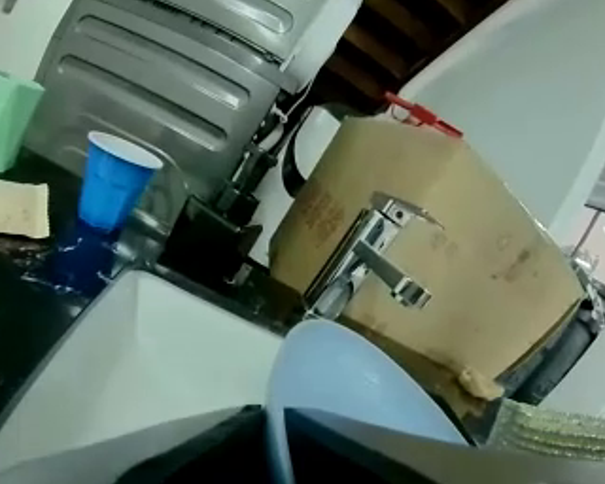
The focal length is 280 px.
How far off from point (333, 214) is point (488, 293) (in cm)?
31.6

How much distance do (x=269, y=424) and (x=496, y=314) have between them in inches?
21.32

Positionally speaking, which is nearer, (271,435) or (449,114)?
(271,435)

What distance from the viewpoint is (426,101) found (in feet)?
5.537

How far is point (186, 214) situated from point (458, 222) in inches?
14.21

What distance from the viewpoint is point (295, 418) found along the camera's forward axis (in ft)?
0.304

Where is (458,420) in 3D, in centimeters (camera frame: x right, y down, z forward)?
(21.4, 23.0, 31.9)

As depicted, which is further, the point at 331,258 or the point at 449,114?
the point at 449,114

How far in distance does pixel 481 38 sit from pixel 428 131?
165.2 centimetres

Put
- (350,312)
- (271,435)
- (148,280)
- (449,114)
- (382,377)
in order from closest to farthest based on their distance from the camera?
(271,435)
(382,377)
(148,280)
(350,312)
(449,114)

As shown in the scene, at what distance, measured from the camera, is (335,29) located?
1.858 feet

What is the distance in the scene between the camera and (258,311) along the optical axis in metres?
0.281

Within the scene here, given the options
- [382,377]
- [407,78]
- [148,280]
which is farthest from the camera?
[407,78]

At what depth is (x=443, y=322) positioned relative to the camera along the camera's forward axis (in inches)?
18.44

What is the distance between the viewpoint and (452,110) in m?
1.396

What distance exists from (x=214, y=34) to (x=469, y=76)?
1497 millimetres

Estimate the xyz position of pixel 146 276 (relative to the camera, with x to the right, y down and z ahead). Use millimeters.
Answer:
(-147, 32, 243)

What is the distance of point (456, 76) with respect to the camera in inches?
58.68

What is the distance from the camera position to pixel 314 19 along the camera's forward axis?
1.668ft

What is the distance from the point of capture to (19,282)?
0.398ft

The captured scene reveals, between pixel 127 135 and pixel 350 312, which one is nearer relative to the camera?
pixel 350 312

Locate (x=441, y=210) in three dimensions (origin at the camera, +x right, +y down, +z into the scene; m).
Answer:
(0.193, -0.045, 0.385)

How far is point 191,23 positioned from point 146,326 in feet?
1.840
